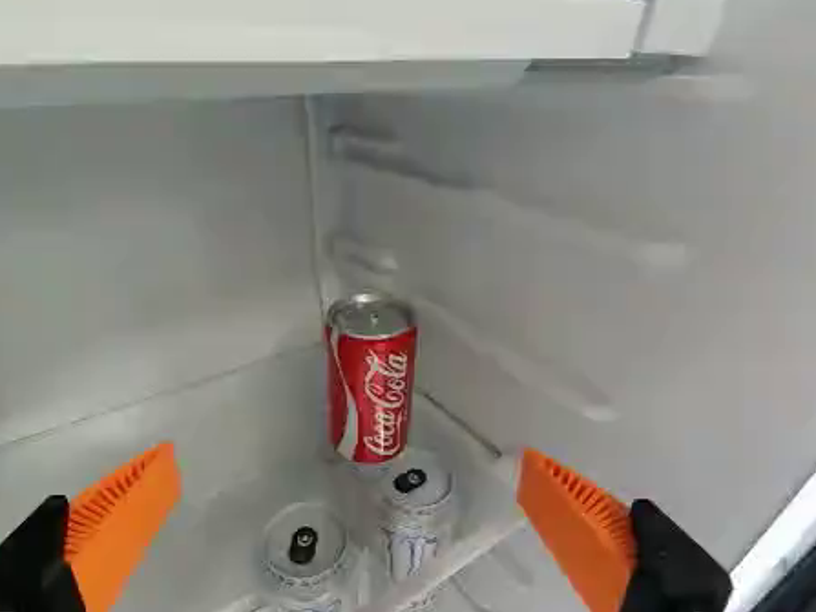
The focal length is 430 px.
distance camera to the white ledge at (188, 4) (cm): 7
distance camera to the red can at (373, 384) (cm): 26
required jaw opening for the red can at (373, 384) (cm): 5
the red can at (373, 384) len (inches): 4
